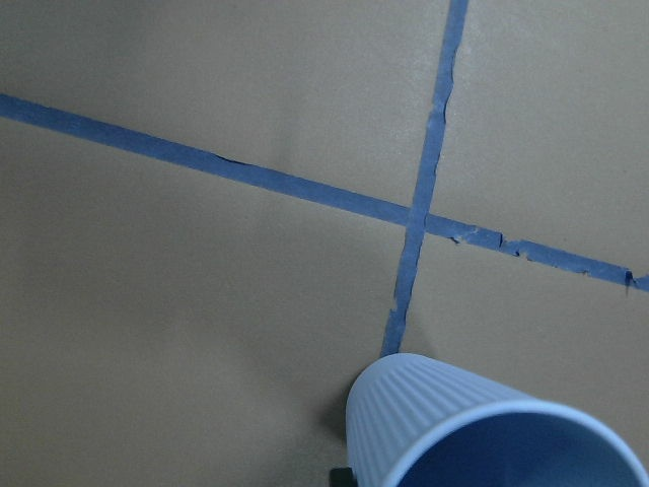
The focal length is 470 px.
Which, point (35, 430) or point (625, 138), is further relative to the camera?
point (625, 138)

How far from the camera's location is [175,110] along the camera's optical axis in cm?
21.8

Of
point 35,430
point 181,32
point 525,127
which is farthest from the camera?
point 525,127

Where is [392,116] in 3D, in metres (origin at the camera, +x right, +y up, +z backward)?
(0.034, 0.066, -0.239)

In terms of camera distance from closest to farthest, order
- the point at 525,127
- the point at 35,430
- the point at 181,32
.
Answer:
the point at 35,430 < the point at 181,32 < the point at 525,127

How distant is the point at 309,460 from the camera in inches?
8.59

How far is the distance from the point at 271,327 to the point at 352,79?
5.04 inches

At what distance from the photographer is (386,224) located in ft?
0.767

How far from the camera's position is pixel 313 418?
0.722ft

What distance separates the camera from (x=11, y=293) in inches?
7.83

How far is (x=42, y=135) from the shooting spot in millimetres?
206

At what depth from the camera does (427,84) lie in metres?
0.244

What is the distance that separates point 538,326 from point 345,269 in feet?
0.353

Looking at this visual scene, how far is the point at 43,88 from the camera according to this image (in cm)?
20.7

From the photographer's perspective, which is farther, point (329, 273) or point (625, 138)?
point (625, 138)

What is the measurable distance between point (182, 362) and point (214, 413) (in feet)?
0.089

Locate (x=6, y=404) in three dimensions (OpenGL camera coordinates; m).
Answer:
(-0.133, -0.066, -0.196)

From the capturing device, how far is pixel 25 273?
0.201 metres

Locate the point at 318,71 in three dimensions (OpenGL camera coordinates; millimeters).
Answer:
(-3, 86, -233)

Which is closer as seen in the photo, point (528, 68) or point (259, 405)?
point (259, 405)

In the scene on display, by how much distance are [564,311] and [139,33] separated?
9.93 inches

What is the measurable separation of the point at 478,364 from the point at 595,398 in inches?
2.78

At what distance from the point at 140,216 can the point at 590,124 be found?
0.241 meters
